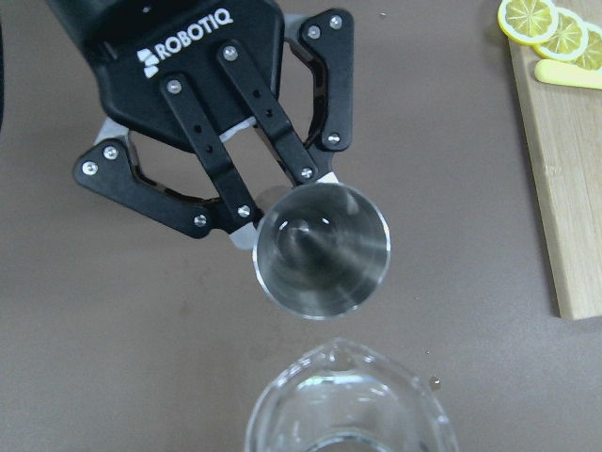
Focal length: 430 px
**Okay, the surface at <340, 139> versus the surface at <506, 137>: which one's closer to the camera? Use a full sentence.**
Of the surface at <340, 139> and the surface at <506, 137>, the shallower in depth is the surface at <340, 139>.

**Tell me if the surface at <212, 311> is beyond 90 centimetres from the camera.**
no

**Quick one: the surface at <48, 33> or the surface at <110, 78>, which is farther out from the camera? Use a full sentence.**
Between the surface at <110, 78> and the surface at <48, 33>, the object deeper in the scene is the surface at <48, 33>.

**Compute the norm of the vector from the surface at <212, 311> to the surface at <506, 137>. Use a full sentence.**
The distance separating the surface at <212, 311> and the surface at <506, 137> is roughly 33.3 centimetres.

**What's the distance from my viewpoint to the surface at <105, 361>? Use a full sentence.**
The distance between the lens and the surface at <105, 361> is 37.1 centimetres.

